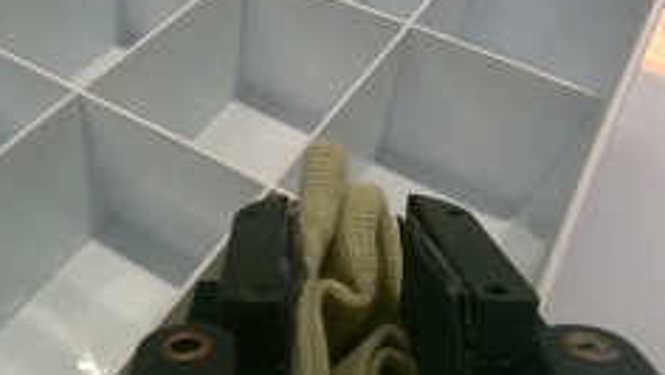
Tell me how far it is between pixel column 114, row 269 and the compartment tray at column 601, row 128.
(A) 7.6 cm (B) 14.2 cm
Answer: B
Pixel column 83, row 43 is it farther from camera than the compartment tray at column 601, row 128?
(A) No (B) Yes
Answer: B
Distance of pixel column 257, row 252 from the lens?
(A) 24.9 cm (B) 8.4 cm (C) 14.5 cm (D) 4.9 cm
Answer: B
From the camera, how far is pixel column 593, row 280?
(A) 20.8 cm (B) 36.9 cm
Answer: A
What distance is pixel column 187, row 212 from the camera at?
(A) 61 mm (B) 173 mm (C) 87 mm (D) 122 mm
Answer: B
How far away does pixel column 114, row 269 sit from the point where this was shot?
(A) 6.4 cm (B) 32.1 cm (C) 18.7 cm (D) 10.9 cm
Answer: C
